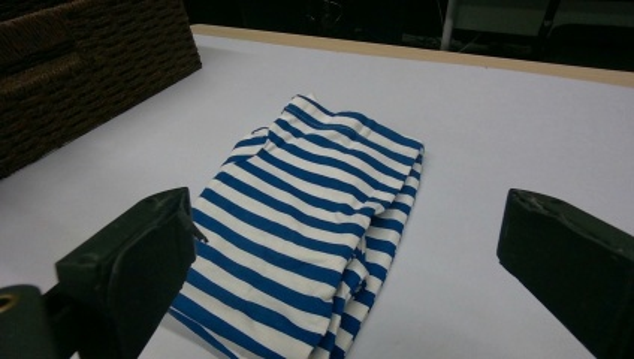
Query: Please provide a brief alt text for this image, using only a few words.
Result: Folded striped fabric between dark gripper fingers
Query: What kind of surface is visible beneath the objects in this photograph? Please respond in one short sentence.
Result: The objects rest on a smooth, pale surface with a light tan edge.
Query: how far away is the striped cloth seen at (307, 225) from the camera in this shot
Result: It's 22.4 centimetres away.
Query: Checking: how far is the spot at pixel (461, 150) from my camera right now?
Result: I'd estimate 29.3 centimetres.
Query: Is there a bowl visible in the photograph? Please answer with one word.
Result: No
Query: whats closer to the camera the spot at pixel (33, 74) or the spot at pixel (431, 220)
Result: The spot at pixel (431, 220).
